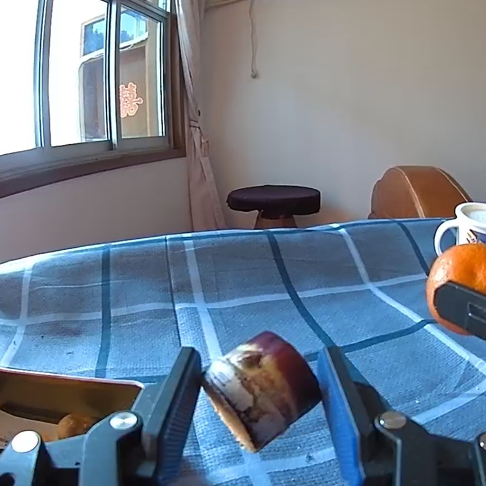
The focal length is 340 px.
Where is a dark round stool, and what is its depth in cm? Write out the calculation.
Location: (275, 203)
Edge pixels: (230, 208), (320, 203)
Size in pixels = √((320 - 230)² + (208 - 203)²) = 90 px
Actual size ≈ 55.5 cm
Distance from the camera = focal length × actual size / size in pixels = 340 × 55.5 / 90 = 209.7 cm
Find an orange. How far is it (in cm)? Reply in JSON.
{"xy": [477, 266], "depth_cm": 13.9}
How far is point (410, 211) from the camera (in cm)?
132.1
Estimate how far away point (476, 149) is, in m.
2.052
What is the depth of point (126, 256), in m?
0.390
